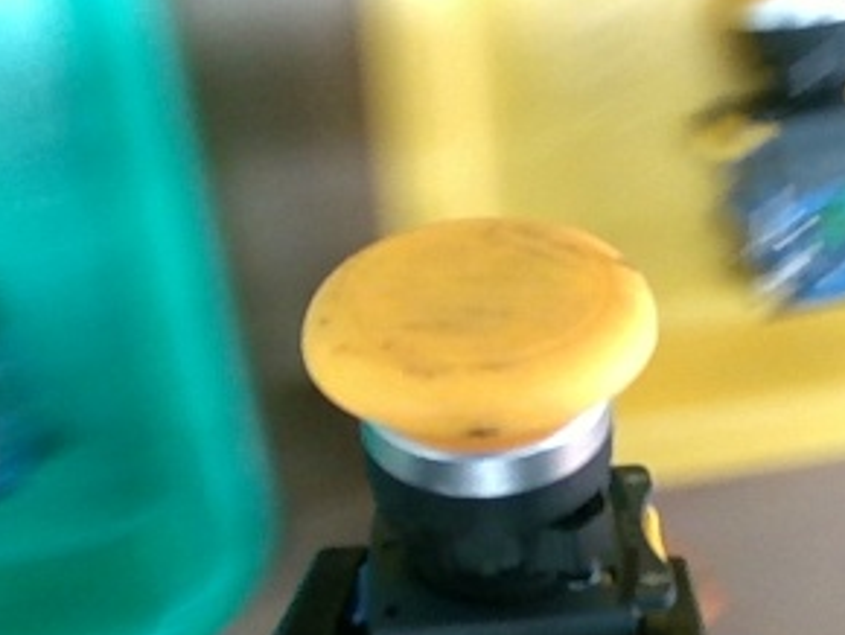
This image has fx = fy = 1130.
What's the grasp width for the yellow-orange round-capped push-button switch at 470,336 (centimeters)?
3.8cm

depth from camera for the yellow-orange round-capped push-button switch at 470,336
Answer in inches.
4.8in

